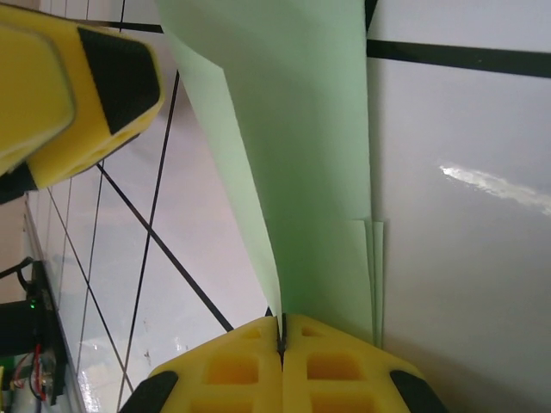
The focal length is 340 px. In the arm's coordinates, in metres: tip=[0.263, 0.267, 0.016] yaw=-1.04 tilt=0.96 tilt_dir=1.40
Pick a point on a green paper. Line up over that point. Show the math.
Green paper: pixel (289, 58)
Spot straight below the gripper: (302, 330)
Error right in the picture: about 0.008 m, after correcting for the viewing angle (in raw pixels, the point is left of the landing spot)
Error up in the picture: about 0.075 m
Picture right, in the arm's axes = (cos(yaw), sin(yaw)) = (cos(-1.04), sin(-1.04)) = (0.506, -0.862)
Picture up, in the arm's axes = (-sin(yaw), cos(yaw)) = (0.862, 0.506)
Move = error right * picture right + error up * picture up = 0.008 * (0.506, -0.862) + 0.075 * (0.862, 0.506) = (0.069, 0.031) m
Target = tip + move = (0.263, 0.267) + (0.069, 0.031) = (0.332, 0.298) m
Length of the move = sqrt(0.069^2 + 0.031^2) = 0.076 m
Lined up before moving (within 0.02 m)? 0.076 >= 0.02, so no
